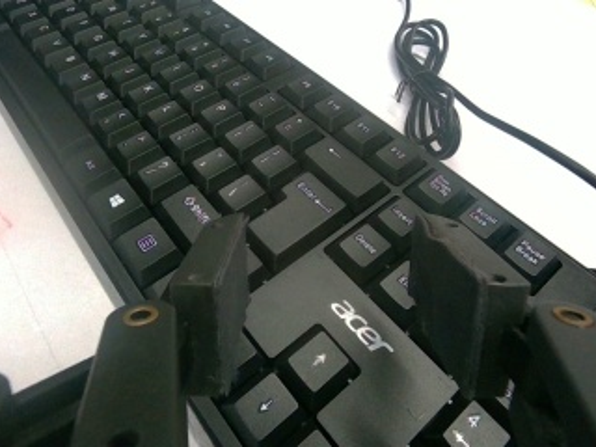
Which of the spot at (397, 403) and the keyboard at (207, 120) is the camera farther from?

the keyboard at (207, 120)

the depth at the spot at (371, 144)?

roughly 6.6 inches

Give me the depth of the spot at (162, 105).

roughly 7.1 inches

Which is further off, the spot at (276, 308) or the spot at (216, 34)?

the spot at (216, 34)

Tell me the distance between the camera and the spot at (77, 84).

roughly 7.4 inches

